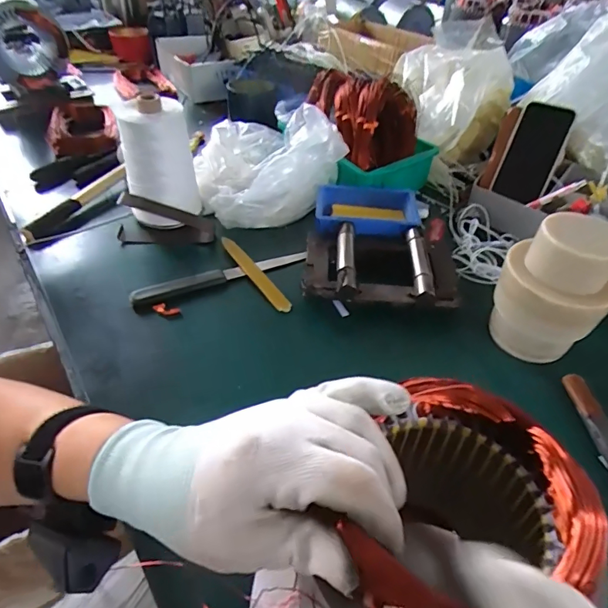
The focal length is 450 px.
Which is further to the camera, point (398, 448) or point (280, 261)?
point (280, 261)

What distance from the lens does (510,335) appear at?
1.669ft

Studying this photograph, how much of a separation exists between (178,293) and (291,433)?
1.331ft

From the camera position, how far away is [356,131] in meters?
0.740

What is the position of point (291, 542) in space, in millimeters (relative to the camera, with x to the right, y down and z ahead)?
(-6, 110, 206)

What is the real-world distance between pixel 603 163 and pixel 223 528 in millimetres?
748

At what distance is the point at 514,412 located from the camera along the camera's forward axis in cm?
26.1

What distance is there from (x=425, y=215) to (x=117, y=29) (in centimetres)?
111.1

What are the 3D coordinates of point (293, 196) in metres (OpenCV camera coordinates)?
(-0.015, -0.158, 0.658)

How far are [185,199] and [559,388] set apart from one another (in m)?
0.562

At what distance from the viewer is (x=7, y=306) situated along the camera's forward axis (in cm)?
167.6

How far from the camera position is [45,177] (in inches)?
29.72

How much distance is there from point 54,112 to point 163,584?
978 mm

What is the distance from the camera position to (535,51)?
3.657 ft

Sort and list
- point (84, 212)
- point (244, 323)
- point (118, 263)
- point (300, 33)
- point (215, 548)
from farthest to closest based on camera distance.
point (300, 33)
point (84, 212)
point (118, 263)
point (244, 323)
point (215, 548)

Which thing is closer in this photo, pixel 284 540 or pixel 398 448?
pixel 284 540

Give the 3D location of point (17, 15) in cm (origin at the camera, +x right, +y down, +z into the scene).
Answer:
(-60.3, -60.6, 94.0)

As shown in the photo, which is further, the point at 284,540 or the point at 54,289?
the point at 54,289

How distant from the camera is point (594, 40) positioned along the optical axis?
26.05 inches

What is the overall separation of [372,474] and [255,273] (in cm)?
43.8

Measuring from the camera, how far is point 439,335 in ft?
1.767

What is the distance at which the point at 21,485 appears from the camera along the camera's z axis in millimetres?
271

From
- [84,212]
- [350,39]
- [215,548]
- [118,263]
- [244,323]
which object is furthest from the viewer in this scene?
[350,39]
